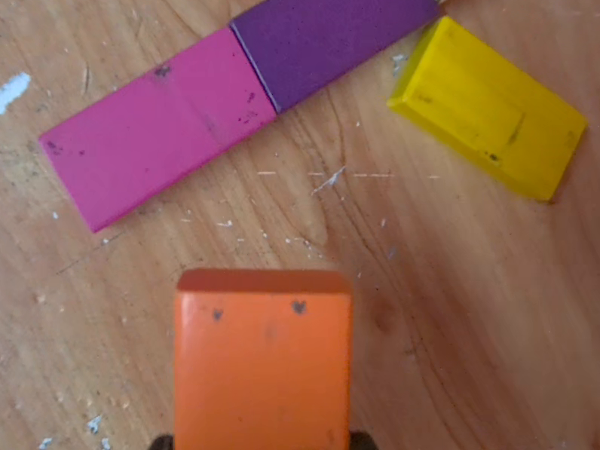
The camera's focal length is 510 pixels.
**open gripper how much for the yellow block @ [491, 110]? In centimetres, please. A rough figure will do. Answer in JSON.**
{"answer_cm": 3}

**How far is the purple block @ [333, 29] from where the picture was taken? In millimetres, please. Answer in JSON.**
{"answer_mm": 152}

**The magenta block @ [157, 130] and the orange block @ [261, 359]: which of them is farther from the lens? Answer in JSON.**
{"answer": "magenta block"}

